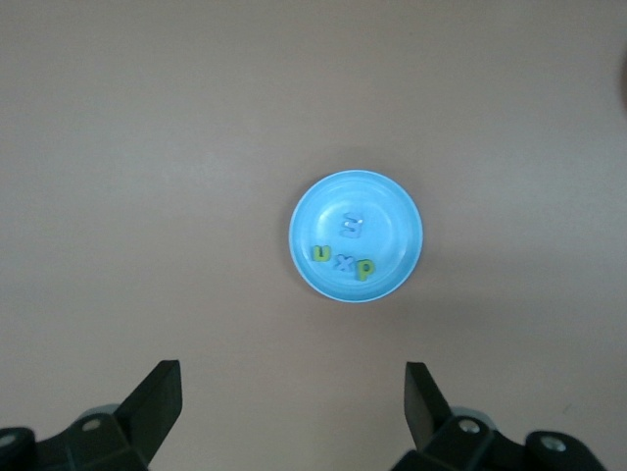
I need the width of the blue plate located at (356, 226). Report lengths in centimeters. Approx. 20.1 cm
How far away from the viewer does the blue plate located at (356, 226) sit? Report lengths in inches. Approx. 23.2 in
